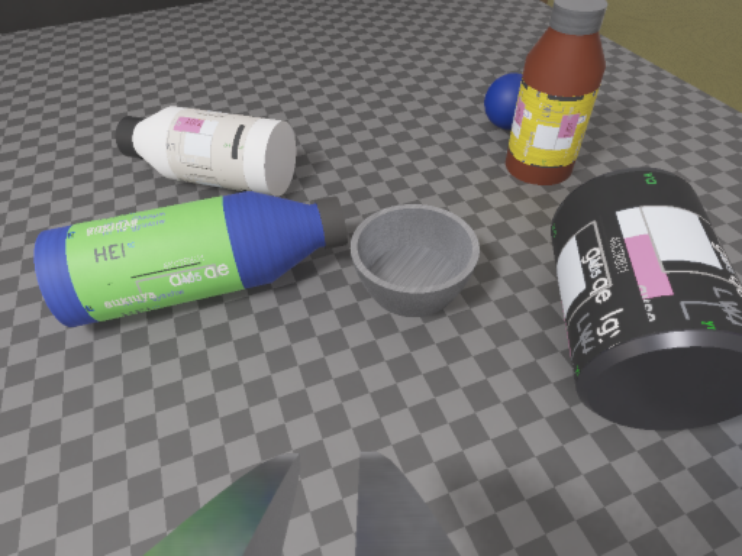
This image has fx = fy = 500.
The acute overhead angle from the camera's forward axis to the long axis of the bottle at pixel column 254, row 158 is 72°.
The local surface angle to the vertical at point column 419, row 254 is 89°.
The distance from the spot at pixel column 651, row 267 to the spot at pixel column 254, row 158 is 24 cm.
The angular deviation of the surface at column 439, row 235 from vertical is 16°.
